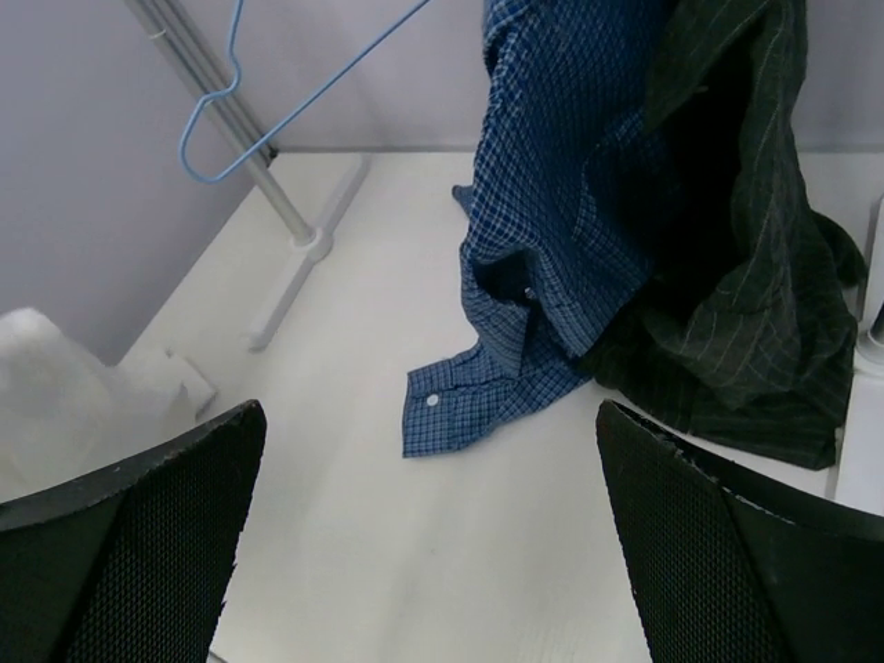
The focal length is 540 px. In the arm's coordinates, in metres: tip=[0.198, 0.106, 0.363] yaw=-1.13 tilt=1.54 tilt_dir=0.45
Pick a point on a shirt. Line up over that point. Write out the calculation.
Shirt: pixel (560, 235)
Spot straight below the gripper: (581, 631)
Gap right in the picture ~ 0.044 m, after correcting for the viewing angle (in raw pixels, the point is left of the landing spot)
Gap up in the picture ~ 0.167 m
Picture right, in the arm's axes = (cos(yaw), sin(yaw)) = (cos(-1.13), sin(-1.13)) = (0.427, -0.904)
Picture up, in the arm's axes = (-sin(yaw), cos(yaw)) = (0.904, 0.427)
Move = gap right * picture right + gap up * picture up = 0.044 * (0.427, -0.904) + 0.167 * (0.904, 0.427) = (0.170, 0.032) m
New position = tip + move = (0.198, 0.106) + (0.170, 0.032) = (0.368, 0.138) m
Length of the move = sqrt(0.170**2 + 0.032**2) = 0.173 m
Lined up before the move (within 0.02 m)? 0.173 >= 0.02, so no
